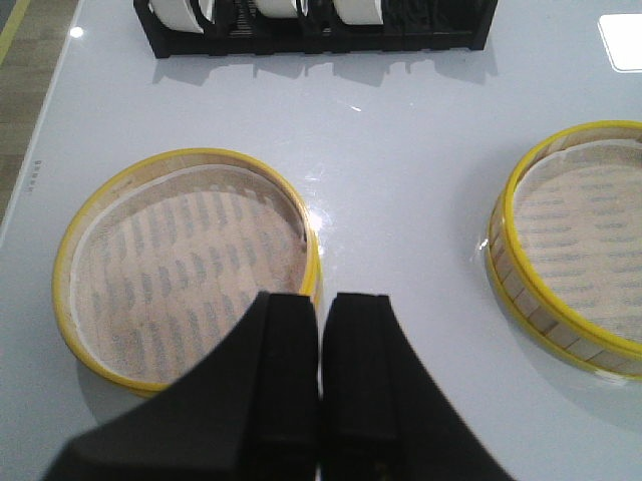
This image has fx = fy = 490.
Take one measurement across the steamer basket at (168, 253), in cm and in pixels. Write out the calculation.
Actual size ≈ 21.8 cm
Edge pixels: (59, 326), (296, 193)
Apparent size = sqrt((296 - 59)^2 + (326 - 193)^2) = 272 px
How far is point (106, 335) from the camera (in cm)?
42.2
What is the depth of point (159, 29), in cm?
58.6
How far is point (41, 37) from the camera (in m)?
1.832
